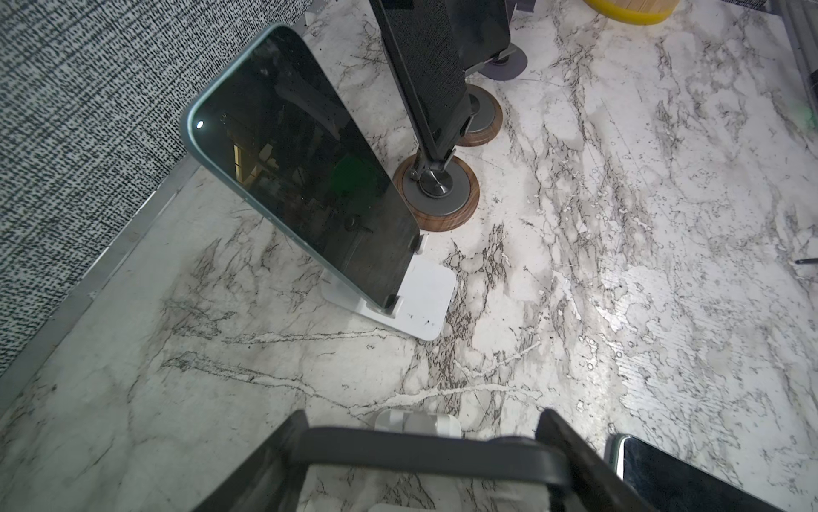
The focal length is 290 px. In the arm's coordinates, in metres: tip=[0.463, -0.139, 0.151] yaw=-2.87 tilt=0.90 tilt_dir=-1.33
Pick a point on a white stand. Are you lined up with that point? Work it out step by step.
White stand: pixel (430, 281)
Spot straight below the gripper: (418, 428)
Error right in the picture ≈ 0.017 m
Error up in the picture ≈ 0.101 m
Picture right, in the arm's axes = (cos(yaw), sin(yaw)) = (cos(-2.87), sin(-2.87)) = (-0.963, -0.268)
Picture up, in the arm's axes = (-sin(yaw), cos(yaw)) = (0.268, -0.963)
Move = error right · picture right + error up · picture up = 0.017 · (-0.963, -0.268) + 0.101 · (0.268, -0.963) = (0.011, -0.102) m
Goal = tip + move = (0.463, -0.139) + (0.011, -0.102) = (0.474, -0.241) m
Length of the move = √(0.011² + (-0.102)²) = 0.103 m
Lined up (within 0.02 m)? 0.103 ≥ 0.02, so no
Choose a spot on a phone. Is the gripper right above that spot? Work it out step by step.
Phone: pixel (271, 130)
Spot straight below the gripper: (418, 428)
Error right in the picture ≈ -0.064 m
Error up in the picture ≈ 0.106 m
Picture right, in the arm's axes = (cos(yaw), sin(yaw)) = (cos(-2.87), sin(-2.87)) = (-0.963, -0.268)
Picture up, in the arm's axes = (-sin(yaw), cos(yaw)) = (0.268, -0.963)
Move = error right · picture right + error up · picture up = -0.064 · (-0.963, -0.268) + 0.106 · (0.268, -0.963) = (0.090, -0.085) m
Goal = tip + move = (0.463, -0.139) + (0.090, -0.085) = (0.553, -0.224) m
Length of the move = √(0.090² + (-0.085)²) = 0.124 m
Lined up (within 0.02 m)? 0.124 ≥ 0.02, so no
